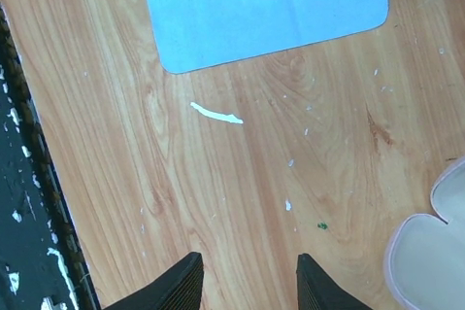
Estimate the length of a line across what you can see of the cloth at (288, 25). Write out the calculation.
Real size ~ 13.6 cm
Opposite edges: (152, 25), (379, 25)
Apparent size = 379 - 152 = 227 px
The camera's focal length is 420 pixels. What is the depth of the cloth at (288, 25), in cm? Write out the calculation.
Distance from the camera = focal length * real size / apparent size = 420 * 13.6 / 227 = 25.2 cm
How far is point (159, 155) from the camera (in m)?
0.263
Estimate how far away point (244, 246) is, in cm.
26.6
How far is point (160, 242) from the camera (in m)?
0.268
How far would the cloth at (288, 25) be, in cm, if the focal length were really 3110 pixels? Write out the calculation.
Distance from the camera = focal length * real size / apparent size = 3110 * 13.6 / 227 = 186.3 cm
